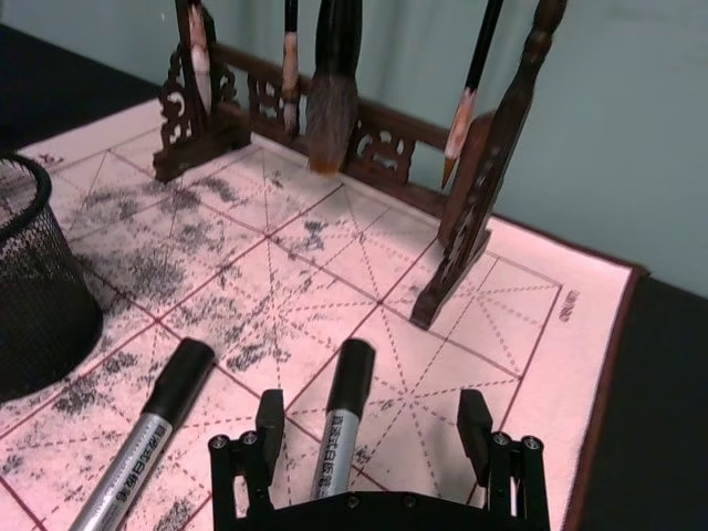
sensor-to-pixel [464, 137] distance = 23.9 cm
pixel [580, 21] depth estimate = 28.8 cm
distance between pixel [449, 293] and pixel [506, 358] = 5.4 cm
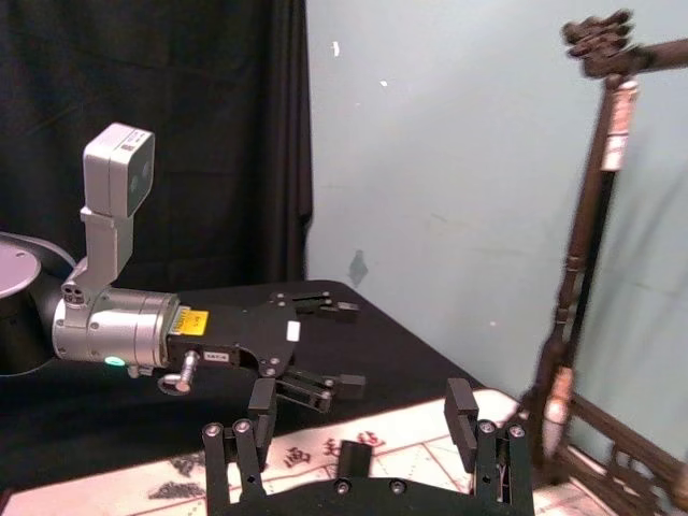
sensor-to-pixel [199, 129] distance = 86.3 cm
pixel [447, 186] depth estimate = 58.1 cm
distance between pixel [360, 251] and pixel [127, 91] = 52.8 cm
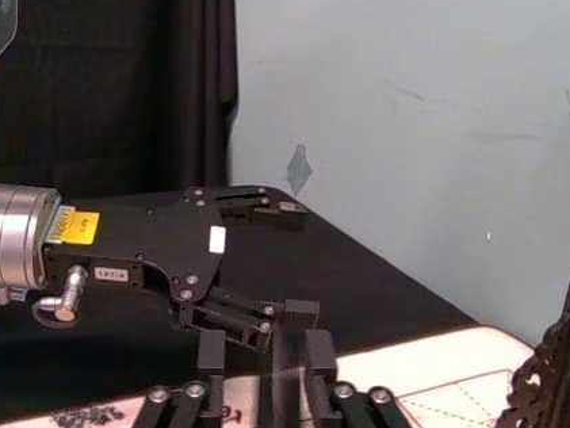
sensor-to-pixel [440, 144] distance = 53.1 cm
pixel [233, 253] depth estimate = 59.7 cm
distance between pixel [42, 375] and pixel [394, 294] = 32.2 cm
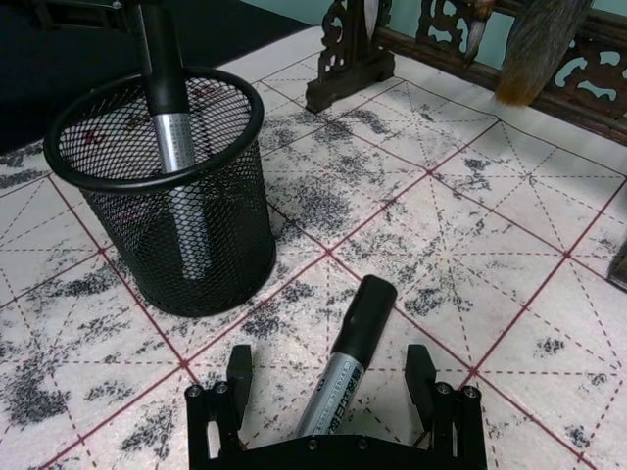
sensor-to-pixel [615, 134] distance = 21.7 cm
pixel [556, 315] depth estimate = 20.3 cm
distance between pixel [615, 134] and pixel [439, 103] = 15.0 cm
